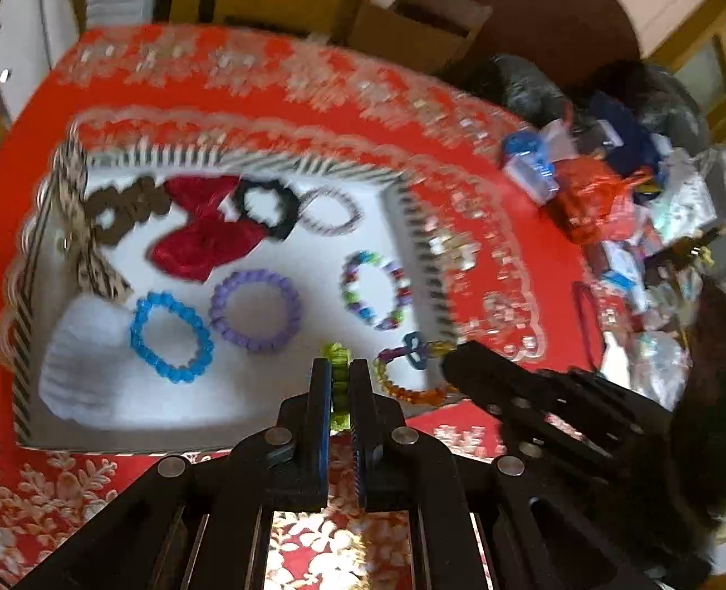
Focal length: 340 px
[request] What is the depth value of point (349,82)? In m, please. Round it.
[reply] 0.44 meters
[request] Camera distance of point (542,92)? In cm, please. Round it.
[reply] 75 centimeters
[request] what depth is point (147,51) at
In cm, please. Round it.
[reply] 30 centimeters
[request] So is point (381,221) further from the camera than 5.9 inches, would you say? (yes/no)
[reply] yes
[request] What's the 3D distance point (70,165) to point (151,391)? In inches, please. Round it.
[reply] 7 inches
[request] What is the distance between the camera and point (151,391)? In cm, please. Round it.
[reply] 19 centimeters
